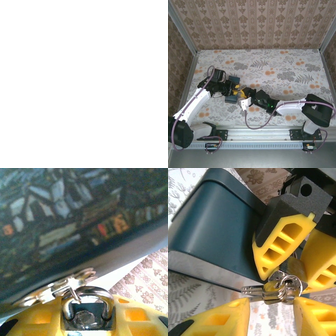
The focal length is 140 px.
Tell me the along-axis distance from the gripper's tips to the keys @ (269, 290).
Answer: 9 mm.
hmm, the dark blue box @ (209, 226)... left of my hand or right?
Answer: Left.
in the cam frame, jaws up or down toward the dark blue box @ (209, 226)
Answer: Up.
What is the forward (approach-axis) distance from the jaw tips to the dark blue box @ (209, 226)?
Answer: 21 mm.
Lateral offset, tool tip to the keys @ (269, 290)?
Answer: Left 2 mm.
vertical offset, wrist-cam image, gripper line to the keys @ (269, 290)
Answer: Up 3 mm.
